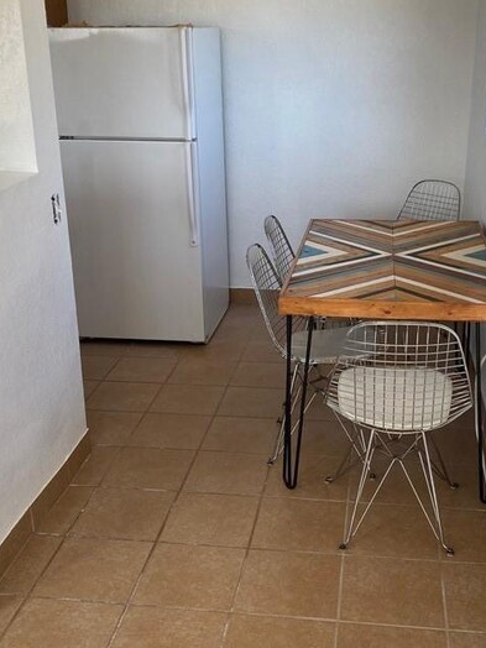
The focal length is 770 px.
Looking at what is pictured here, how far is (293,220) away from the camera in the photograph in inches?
190

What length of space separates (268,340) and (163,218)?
3.00ft

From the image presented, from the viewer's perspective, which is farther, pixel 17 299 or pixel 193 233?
pixel 193 233

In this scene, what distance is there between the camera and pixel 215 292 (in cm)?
456

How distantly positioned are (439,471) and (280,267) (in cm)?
117

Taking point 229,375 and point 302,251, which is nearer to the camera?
point 302,251

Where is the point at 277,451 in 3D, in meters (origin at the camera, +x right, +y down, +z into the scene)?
(0.14, 0.53, 3.19)

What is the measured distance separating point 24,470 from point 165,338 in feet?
5.84

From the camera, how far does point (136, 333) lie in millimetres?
4356

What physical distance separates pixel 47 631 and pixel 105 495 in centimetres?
71

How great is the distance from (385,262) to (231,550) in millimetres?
1208

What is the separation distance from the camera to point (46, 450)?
281 cm

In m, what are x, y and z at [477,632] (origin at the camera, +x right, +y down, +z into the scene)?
(0.67, 0.88, 2.17)

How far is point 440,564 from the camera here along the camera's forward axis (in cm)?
246

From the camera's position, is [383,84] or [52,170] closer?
[52,170]

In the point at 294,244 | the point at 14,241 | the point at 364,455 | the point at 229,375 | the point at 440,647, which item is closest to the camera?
the point at 440,647

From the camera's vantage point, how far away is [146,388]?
3.82 meters

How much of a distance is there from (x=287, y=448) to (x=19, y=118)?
4.87 feet

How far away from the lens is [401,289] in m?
2.61

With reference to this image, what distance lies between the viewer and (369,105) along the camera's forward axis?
4.52m

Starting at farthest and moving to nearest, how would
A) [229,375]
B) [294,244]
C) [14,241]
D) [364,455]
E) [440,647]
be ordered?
[294,244], [229,375], [364,455], [14,241], [440,647]

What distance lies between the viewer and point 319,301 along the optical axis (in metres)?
2.54

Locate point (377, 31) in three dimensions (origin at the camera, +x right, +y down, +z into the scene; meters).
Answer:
(0.77, -1.68, 4.38)
